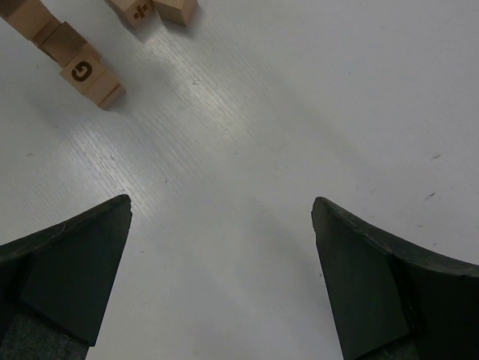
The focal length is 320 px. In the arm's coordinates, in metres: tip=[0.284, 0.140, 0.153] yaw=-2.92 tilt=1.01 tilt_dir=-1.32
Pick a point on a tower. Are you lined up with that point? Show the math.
Tower: pixel (85, 73)
Where the gripper would land if lowered straight down: (234, 205)
Offset right in the picture ≈ -0.125 m
Offset up in the picture ≈ 0.110 m
Picture right, in the arm's axes = (cos(yaw), sin(yaw)) = (cos(-2.92), sin(-2.92)) = (-0.976, -0.220)
Picture up, in the arm's axes = (-sin(yaw), cos(yaw)) = (0.220, -0.976)
Move = offset right × picture right + offset up × picture up = -0.125 × (-0.976, -0.220) + 0.110 × (0.220, -0.976) = (0.146, -0.080) m
New position = tip + move = (0.284, 0.140) + (0.146, -0.080) = (0.430, 0.060) m
Distance to move = √(0.146² + (-0.080)²) = 0.166 m
Lined up (within 0.02 m)? 0.166 ≥ 0.02, so no
